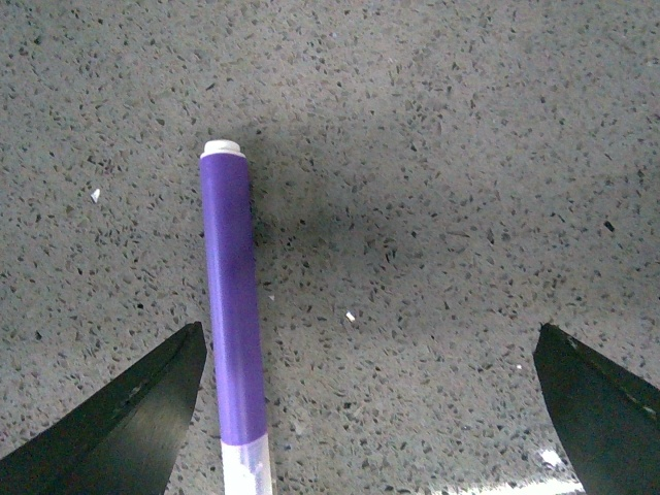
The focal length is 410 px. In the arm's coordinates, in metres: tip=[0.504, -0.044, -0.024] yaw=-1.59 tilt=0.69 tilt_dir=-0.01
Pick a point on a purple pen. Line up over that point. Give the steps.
Purple pen: pixel (223, 164)
Going straight down, the gripper lands at: (353, 335)
Error right in the picture ≈ -0.044 m
Error up in the picture ≈ 0.054 m
Picture right, in the arm's axes = (cos(yaw), sin(yaw)) = (cos(-1.59), sin(-1.59)) = (-0.019, -1.000)
Picture up, in the arm's axes = (-sin(yaw), cos(yaw)) = (1.000, -0.019)
Move = error right · picture right + error up · picture up = -0.044 · (-0.019, -1.000) + 0.054 · (1.000, -0.019) = (0.055, 0.043) m
Goal = tip + move = (0.504, -0.044) + (0.055, 0.043) = (0.559, -0.001) m
Length of the move = √(0.055² + 0.043²) = 0.070 m
Lined up to begin with (within 0.02 m)? 0.070 ≥ 0.02, so no
